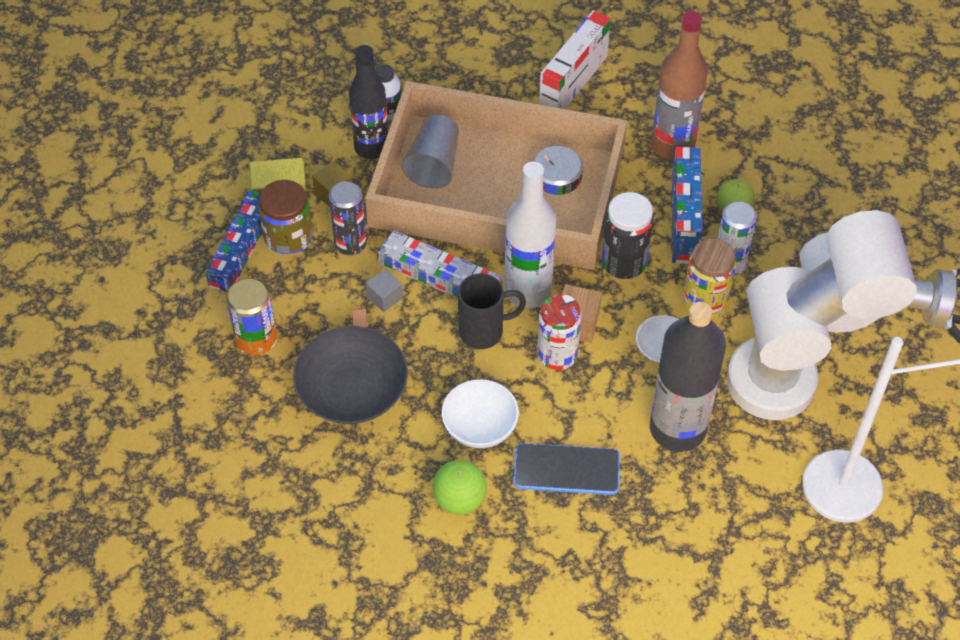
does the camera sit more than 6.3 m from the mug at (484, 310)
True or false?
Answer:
False.
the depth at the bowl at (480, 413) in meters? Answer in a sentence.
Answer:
Judging by eye, the bowl at (480, 413) is 2.54 m from the camera.
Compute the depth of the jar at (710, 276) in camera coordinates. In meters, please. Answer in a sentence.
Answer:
The jar at (710, 276) lies at roughly 2.54 m from the camera.
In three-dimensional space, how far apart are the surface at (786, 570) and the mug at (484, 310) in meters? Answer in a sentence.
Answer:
The surface at (786, 570) and the mug at (484, 310) are 0.59 m apart.
